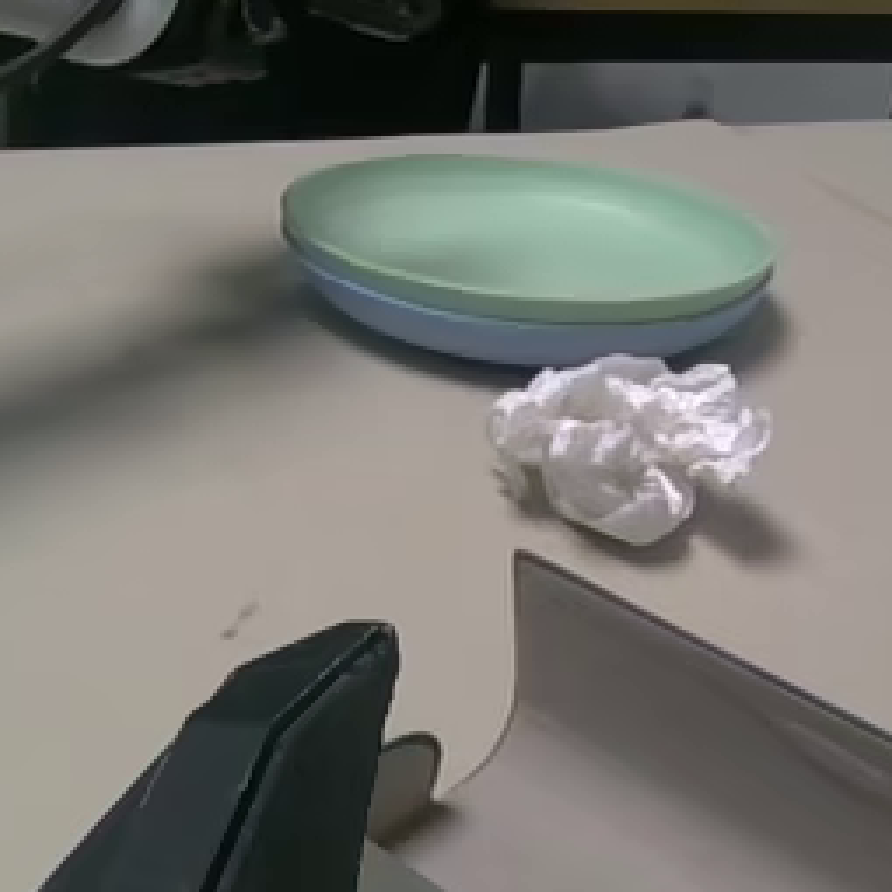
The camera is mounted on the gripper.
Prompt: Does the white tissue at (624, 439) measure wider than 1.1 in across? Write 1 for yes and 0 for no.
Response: 1

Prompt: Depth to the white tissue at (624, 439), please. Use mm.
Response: 386 mm or so.

